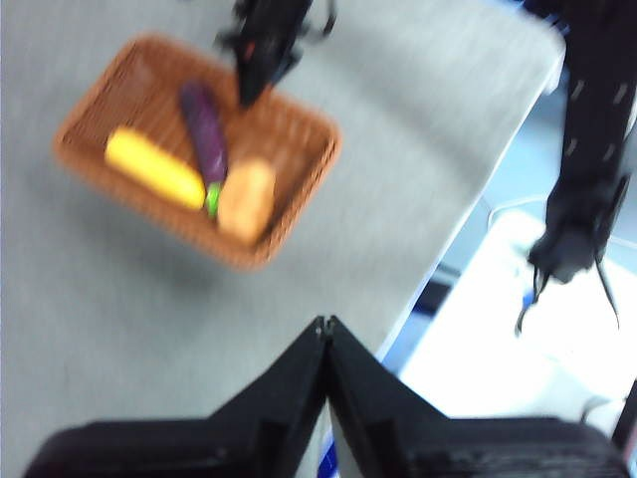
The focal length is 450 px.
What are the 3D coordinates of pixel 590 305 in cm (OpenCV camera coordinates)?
(31.9, 7.9, 54.8)

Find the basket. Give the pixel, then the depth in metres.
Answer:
[300, 119], 0.546 metres

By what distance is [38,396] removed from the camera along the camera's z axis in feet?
1.483

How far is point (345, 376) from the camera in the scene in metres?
0.093

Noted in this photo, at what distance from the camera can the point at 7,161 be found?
0.569 m

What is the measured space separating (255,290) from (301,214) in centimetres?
11.5

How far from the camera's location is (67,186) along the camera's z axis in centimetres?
56.2

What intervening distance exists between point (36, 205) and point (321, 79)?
0.420 metres

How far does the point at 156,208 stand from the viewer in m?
0.487

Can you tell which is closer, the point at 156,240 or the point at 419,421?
the point at 419,421

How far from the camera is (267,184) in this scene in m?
0.533

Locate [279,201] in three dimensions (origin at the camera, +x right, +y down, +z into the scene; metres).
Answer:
(-0.058, -0.047, 0.560)

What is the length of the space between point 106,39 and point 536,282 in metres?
0.694

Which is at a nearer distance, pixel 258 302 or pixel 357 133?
pixel 258 302

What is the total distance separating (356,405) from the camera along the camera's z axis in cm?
8.2

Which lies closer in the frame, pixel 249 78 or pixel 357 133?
pixel 249 78

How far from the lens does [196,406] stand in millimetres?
462

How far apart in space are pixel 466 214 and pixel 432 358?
19.8cm
